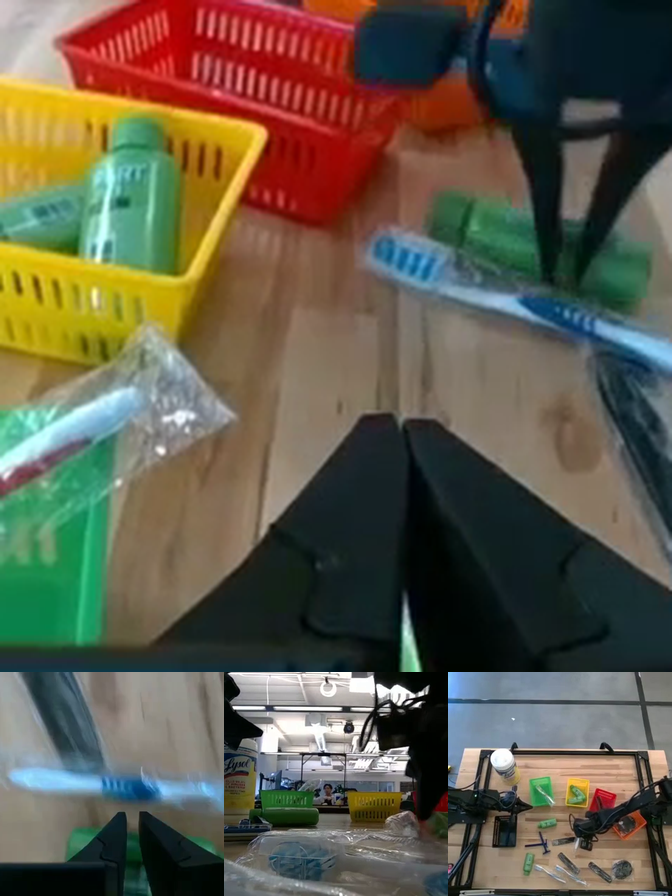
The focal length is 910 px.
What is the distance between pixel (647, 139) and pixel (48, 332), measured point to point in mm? Roughly 227 mm.
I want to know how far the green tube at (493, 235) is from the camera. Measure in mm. 400 mm or so.
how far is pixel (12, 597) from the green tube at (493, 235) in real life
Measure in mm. Somewhere around 246 mm.
